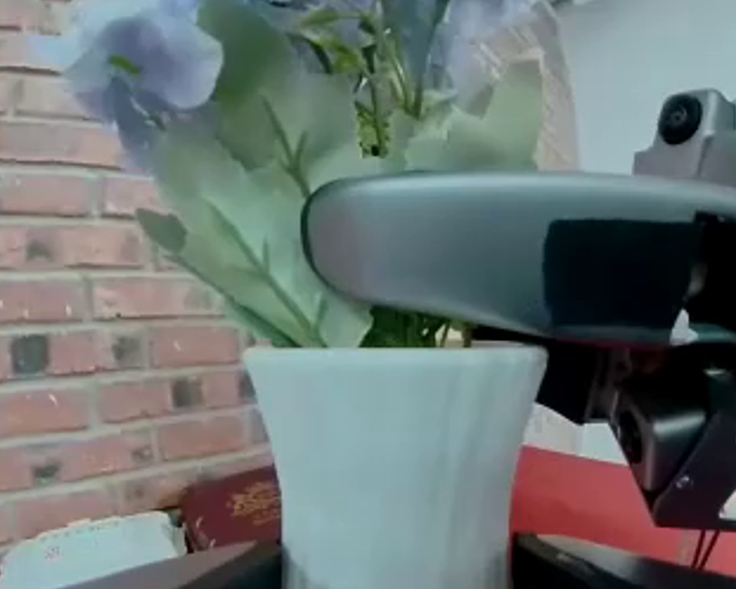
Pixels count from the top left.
Prompt: Please determine how far apart the spot at (102, 204) and the spot at (88, 348) are. Measure in cm. Roughly is fine. Tell me briefly.
Response: Close to 16 cm.

Prompt: Estimate depth: the spot at (88, 348). Measure in cm. Roughly is fine. Tell me briefly.
Response: 34 cm, roughly.

Prompt: Depth of the spot at (609, 124) from the viewer (cm)? Roughly is fine. Answer in a sentence.
Response: The spot at (609, 124) sits about 136 cm away.

